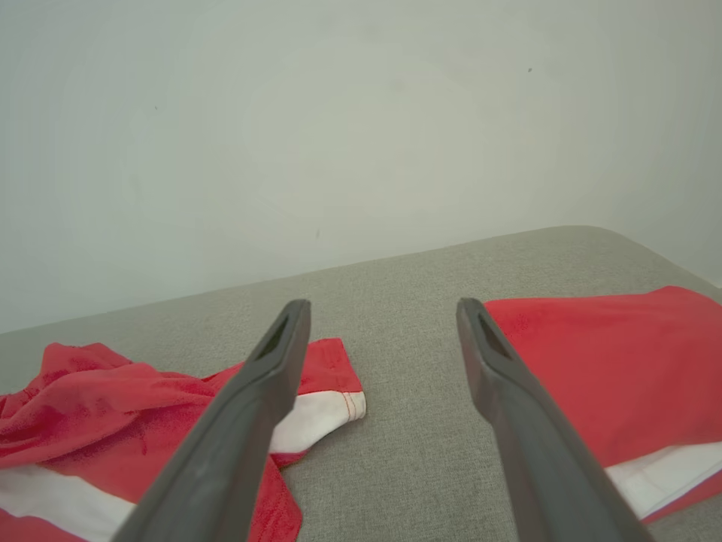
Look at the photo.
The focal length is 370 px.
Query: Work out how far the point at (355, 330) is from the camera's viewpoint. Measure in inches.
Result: 13.6 in
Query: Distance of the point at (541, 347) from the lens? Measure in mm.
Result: 246 mm
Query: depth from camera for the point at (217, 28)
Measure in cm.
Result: 51.4 cm
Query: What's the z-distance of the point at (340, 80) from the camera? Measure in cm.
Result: 53.7 cm
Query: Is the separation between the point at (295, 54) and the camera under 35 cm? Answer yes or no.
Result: no
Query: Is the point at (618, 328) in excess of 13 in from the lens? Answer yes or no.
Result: no
